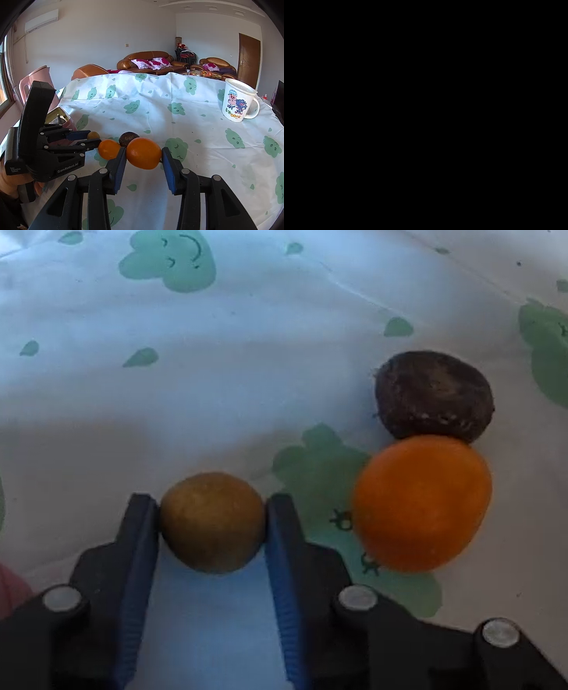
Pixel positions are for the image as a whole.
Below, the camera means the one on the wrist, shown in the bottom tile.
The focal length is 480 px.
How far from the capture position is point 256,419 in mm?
156

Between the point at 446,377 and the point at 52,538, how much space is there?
0.421ft

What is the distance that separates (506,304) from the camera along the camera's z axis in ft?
0.576

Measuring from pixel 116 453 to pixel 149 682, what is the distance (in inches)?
2.90

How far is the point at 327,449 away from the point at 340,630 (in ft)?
0.256

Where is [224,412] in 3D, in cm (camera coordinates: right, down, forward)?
(-2.0, -1.6, 15.7)

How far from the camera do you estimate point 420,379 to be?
0.450 feet

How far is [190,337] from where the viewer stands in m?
0.176

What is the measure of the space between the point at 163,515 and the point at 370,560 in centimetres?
5.9

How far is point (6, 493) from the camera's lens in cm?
13.6

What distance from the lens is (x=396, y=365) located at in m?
0.142

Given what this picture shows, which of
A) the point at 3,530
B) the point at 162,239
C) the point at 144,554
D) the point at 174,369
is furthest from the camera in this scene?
the point at 162,239

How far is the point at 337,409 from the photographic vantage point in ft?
0.523

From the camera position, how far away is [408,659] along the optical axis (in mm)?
70

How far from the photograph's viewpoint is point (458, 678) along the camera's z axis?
0.073 meters

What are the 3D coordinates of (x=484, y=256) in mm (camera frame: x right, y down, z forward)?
(105, -98, 210)

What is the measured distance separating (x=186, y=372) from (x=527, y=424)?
0.411ft

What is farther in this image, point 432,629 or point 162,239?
point 162,239

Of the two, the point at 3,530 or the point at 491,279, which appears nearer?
the point at 3,530

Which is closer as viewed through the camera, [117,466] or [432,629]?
[432,629]

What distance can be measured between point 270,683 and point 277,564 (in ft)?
0.121

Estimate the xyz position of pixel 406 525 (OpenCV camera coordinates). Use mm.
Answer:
(29, 16, 109)

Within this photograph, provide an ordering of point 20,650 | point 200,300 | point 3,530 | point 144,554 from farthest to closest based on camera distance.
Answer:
point 200,300 > point 3,530 > point 144,554 > point 20,650
